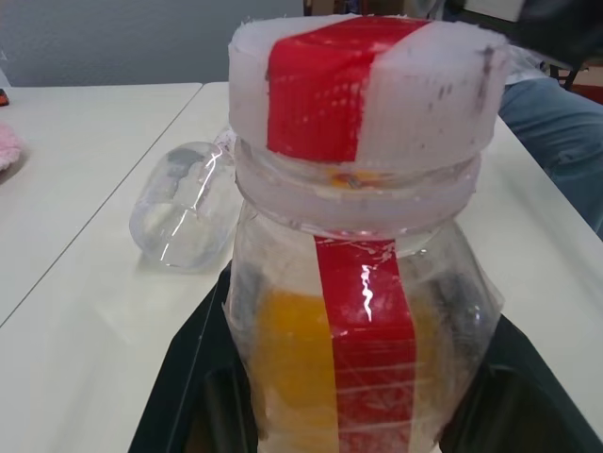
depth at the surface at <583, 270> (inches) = 9.5
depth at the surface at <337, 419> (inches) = 2.4
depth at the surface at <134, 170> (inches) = 15.2
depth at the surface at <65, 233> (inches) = 12.1
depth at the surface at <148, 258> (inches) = 10.9
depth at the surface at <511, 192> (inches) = 12.4
